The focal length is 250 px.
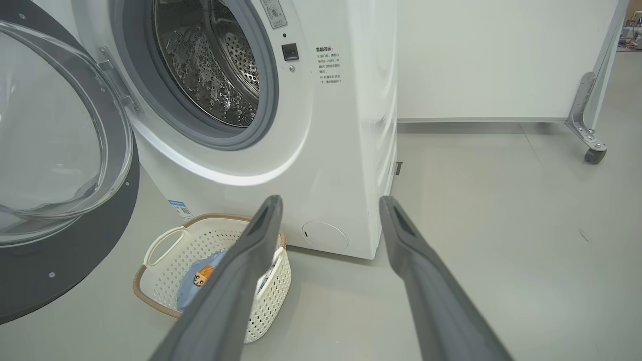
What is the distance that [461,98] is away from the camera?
86.1 centimetres

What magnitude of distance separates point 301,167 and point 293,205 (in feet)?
0.340

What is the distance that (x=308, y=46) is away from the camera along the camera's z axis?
0.318m

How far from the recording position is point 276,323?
515 millimetres

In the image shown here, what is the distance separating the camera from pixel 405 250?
84 mm

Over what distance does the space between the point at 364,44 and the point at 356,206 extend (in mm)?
262

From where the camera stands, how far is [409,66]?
33.48 inches

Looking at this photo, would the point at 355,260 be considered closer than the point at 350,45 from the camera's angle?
No

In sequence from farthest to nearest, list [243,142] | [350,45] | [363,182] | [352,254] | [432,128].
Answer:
[432,128], [352,254], [243,142], [363,182], [350,45]

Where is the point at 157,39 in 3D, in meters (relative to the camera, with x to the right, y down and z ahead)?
(-0.332, -0.326, 0.493)

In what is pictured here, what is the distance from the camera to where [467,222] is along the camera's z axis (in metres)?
0.629

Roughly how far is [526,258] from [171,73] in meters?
0.880

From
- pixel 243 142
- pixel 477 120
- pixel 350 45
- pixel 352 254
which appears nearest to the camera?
pixel 350 45

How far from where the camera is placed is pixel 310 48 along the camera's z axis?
1.044 feet

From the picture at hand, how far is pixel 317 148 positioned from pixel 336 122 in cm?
5.8

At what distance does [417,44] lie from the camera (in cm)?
80.0

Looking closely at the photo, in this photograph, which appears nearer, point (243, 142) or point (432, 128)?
point (243, 142)

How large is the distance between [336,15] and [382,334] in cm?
51.5

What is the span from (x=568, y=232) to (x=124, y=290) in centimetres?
113.4

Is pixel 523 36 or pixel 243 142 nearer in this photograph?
pixel 243 142

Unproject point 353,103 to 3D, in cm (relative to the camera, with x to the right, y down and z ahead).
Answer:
(4.8, -13.2, 34.1)

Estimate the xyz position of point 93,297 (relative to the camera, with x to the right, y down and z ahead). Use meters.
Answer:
(-0.620, 0.276, 0.647)

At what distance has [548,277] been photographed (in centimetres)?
47.9
